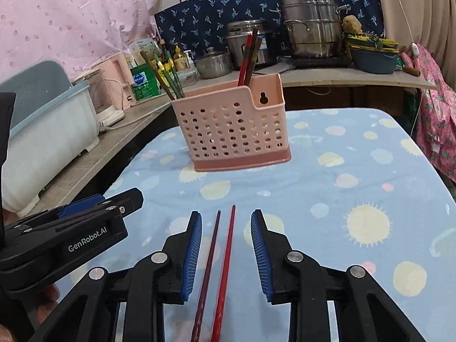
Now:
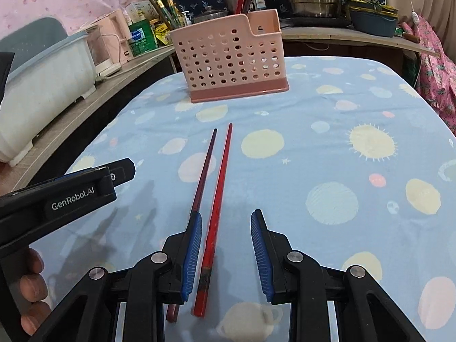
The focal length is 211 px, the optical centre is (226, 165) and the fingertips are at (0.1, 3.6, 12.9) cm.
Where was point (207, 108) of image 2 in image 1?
[210, 183]
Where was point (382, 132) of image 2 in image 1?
[380, 211]
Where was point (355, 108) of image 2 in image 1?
[356, 184]
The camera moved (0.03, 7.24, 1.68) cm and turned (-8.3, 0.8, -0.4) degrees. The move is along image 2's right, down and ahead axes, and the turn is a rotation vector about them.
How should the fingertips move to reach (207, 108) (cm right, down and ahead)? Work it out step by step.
In image 1: (210, 183)
Lens distortion: small
With the camera's turn undone = (210, 183) rotated by (8.3, -0.8, 0.4) degrees = (207, 152)
Shift in y = 152 - 108 = 44 px
Pixels from centre = 152 - 165 = -13 px
Depth = (focal length * move down - pixels from centre * move ahead) / shift = (211 * 7.24 - (-13) * 1.68) / 44 = (1527.64 - (-21.84)) / 44 = 1549.48 / 44 = 35.2 cm
Right of the camera ≈ -3.2 cm
Down from the camera ≈ -9.8 cm
From the fingertips = (right, down, depth) - fingertips = (-3.2, -9.8, 35.2) - (0.1, 3.6, 12.9) = (-3.3, -13.4, 22.3) cm
Between the fingers? no
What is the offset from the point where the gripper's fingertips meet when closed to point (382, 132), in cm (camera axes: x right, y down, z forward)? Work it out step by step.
In image 1: (380, 211)
Lens distortion: too large to triangulate
Estimated depth ≈ 21.3 cm
Right of the camera ≈ 20.1 cm
Down from the camera ≈ -4.3 cm
From the fingertips = (right, down, depth) - fingertips = (20.1, -4.3, 21.3) - (0.1, 3.6, 12.9) = (20.0, -7.9, 8.4) cm
Between the fingers? no
